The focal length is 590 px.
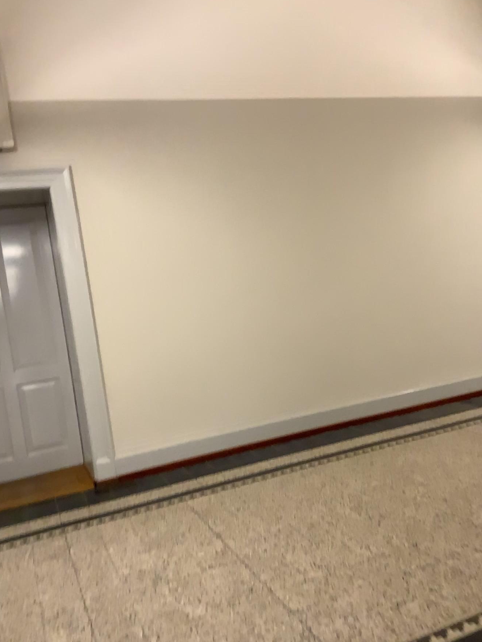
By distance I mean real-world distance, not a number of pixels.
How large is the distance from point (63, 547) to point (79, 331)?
5.43 feet

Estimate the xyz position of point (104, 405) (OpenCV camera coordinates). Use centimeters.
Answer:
(-107, 67, 461)

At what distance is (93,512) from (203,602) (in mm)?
1588

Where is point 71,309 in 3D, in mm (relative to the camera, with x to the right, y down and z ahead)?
(-1301, -89, 4514)

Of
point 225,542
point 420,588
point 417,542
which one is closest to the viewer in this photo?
point 420,588

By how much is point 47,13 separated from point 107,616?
165 inches

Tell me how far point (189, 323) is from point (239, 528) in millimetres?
1909

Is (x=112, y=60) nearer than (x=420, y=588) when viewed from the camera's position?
No

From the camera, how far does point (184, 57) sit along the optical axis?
478cm

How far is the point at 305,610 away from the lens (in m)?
2.53

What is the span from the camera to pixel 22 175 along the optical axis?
4.36m

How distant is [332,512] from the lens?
355cm

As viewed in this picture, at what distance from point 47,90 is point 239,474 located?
3280 millimetres

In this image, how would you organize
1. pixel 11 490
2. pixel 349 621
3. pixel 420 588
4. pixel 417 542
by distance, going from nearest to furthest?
1. pixel 349 621
2. pixel 420 588
3. pixel 417 542
4. pixel 11 490

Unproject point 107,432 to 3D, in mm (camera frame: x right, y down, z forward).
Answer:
(-1053, 884, 4623)

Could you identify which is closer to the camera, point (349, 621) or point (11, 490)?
point (349, 621)

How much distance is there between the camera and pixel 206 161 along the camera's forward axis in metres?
4.94

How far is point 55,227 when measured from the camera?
449 centimetres

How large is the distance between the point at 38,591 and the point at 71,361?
1.95 metres

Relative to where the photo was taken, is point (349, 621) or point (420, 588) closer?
point (349, 621)

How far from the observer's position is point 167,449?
4811mm

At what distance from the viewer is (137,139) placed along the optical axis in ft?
15.5

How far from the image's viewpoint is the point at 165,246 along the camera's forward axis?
15.8ft
